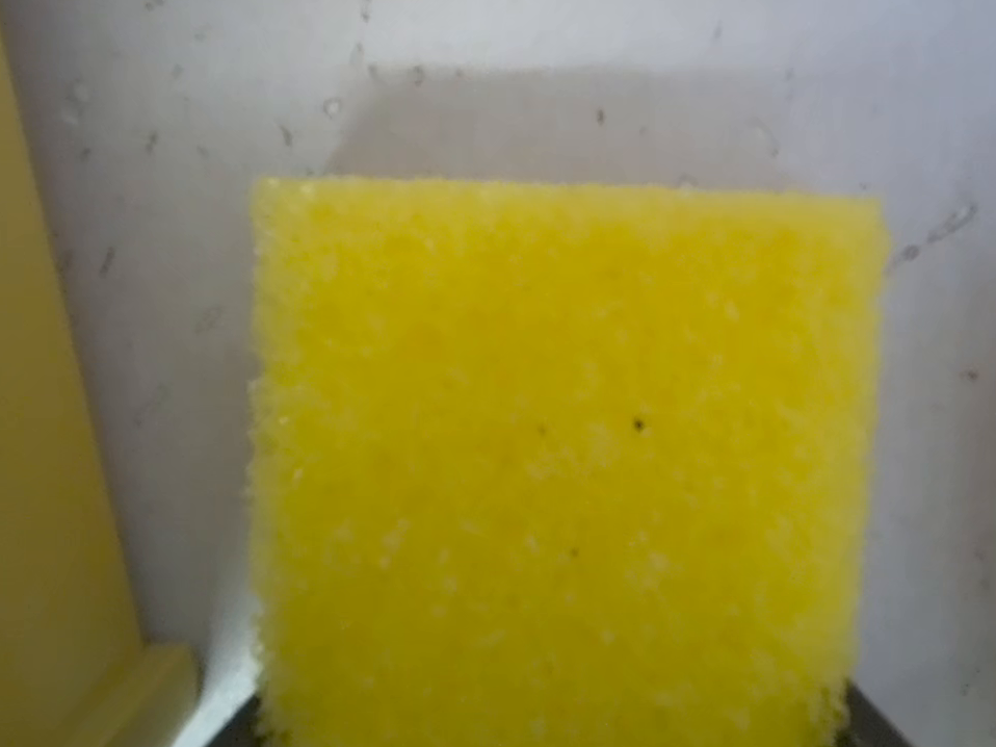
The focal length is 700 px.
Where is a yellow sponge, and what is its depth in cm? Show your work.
Location: (567, 388)
Endpoints: (254, 562), (859, 569)
Size in the image = sqrt((859 - 254)^2 + (569 - 562)^2) = 605 px
Physical size: about 6.8 cm
Distance = focal length * physical size / size in the image = 700 * 6.8 / 605 = 7.9 cm
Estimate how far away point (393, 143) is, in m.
0.094
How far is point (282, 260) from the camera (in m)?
0.075
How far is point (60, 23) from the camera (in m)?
0.093
